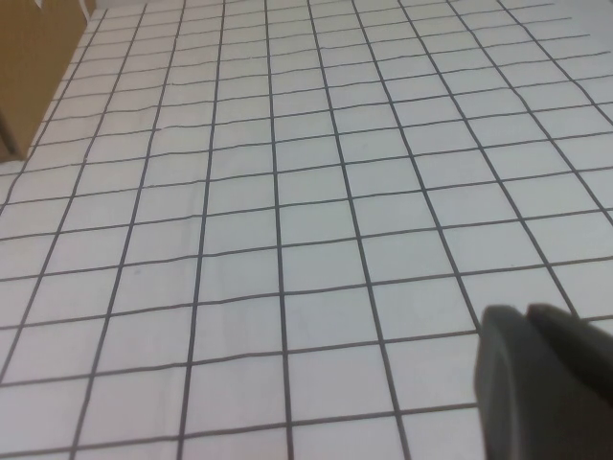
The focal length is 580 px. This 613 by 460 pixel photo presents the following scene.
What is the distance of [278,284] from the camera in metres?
0.316

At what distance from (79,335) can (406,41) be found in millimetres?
389

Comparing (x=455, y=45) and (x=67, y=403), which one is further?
(x=455, y=45)

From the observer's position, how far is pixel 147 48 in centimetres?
58.5

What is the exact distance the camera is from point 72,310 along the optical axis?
31.8 cm

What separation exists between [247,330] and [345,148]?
0.173 metres

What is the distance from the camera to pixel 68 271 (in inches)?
13.48

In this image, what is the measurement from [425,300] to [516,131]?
17.3cm

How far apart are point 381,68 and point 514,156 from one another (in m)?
0.165

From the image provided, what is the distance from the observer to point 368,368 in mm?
269

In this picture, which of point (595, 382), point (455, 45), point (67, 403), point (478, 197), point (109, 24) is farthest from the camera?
point (109, 24)

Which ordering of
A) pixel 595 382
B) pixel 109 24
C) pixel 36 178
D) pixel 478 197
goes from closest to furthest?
pixel 595 382, pixel 478 197, pixel 36 178, pixel 109 24

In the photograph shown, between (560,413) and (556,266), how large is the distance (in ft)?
0.857

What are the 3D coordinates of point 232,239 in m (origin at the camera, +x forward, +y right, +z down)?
(0.349, -0.040, 0.002)

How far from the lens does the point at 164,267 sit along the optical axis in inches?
13.23

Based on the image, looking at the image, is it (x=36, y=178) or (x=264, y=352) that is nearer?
(x=264, y=352)

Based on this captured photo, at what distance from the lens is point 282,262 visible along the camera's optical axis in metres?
0.329

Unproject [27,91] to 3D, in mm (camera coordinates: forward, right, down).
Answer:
(459, -214, -114)

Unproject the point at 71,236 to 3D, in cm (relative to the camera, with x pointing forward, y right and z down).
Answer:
(36.8, -14.4, 0.0)

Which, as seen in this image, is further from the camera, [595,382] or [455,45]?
[455,45]

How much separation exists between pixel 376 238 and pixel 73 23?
447 millimetres

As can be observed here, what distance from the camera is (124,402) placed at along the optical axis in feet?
0.882

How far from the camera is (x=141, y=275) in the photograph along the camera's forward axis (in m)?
0.333
